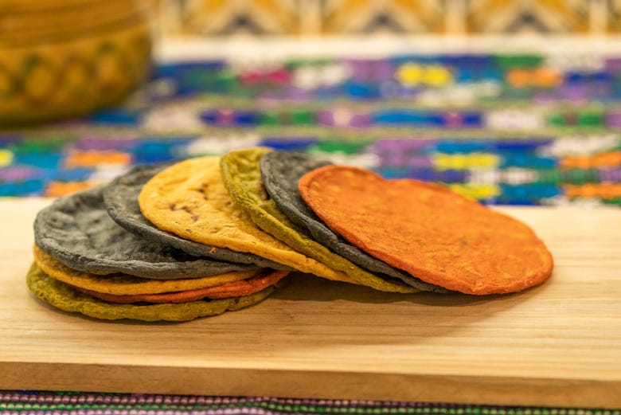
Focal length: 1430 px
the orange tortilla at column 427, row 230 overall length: 5.7in
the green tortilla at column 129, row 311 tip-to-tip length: 5.0in
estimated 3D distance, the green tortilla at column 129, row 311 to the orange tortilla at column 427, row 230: 6.7in
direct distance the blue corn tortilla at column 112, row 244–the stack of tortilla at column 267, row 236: 3.3in
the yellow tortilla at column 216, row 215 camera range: 29.7in
